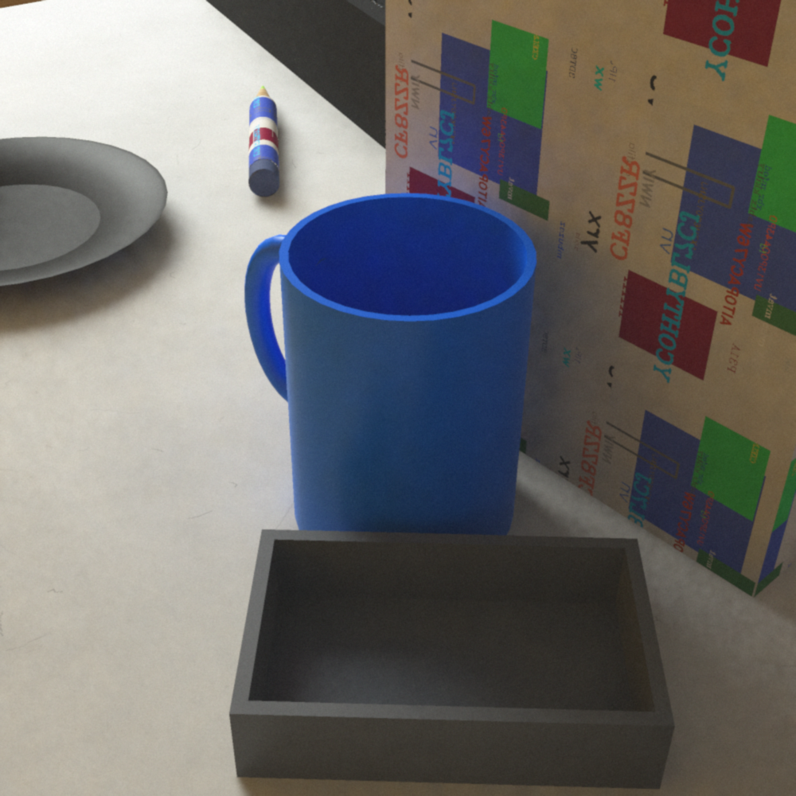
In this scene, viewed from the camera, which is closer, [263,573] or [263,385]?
[263,573]

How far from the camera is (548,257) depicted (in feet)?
1.351

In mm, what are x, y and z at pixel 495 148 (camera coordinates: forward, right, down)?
(409, 34, -88)

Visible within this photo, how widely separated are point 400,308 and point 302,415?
0.071 m

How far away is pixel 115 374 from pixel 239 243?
0.126m

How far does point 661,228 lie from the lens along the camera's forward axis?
1.209 feet

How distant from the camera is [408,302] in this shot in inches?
17.17

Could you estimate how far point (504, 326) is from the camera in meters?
0.361

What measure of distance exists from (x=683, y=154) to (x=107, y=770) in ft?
0.834

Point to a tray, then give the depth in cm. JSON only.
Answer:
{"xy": [450, 653], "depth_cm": 38.1}

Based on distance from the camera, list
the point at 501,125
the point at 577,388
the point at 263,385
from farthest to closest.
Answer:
the point at 263,385, the point at 577,388, the point at 501,125

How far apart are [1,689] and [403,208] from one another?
21.0 cm

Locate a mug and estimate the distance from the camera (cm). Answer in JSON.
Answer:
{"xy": [399, 380], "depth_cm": 35.8}

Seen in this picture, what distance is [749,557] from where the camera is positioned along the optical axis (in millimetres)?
399

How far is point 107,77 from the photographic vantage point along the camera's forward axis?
31.14 inches

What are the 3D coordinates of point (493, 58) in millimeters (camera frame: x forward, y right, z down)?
(392, 33, -115)

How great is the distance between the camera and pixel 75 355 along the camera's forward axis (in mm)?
523

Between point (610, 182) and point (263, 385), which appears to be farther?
point (263, 385)

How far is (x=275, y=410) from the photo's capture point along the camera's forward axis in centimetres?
49.1
